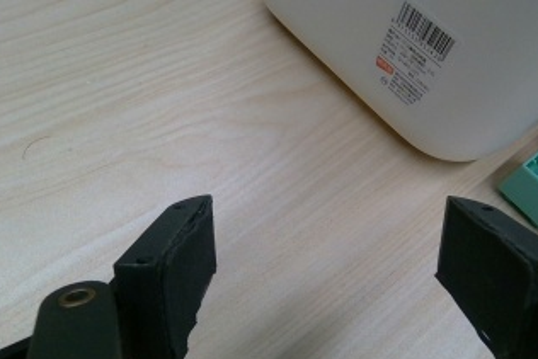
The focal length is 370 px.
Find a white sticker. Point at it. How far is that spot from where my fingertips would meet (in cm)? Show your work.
Where the fingertips would meet: pixel (329, 228), depth ≈ 11.4 cm
White sticker: pixel (419, 46), depth ≈ 13.7 cm
Ahead = object depth - fingertip depth = 13.7 - 11.4 = 2.3 cm
Right of the fingertips ≈ 3.6 cm
Down from the fingertips ≈ -6.6 cm
Distance = √(ahead² + right² + down²) = √(2.3² + 3.6² + (-6.6)²) = 7.9 cm
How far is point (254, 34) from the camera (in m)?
0.208
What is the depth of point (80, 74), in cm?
17.7
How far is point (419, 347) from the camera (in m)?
0.138
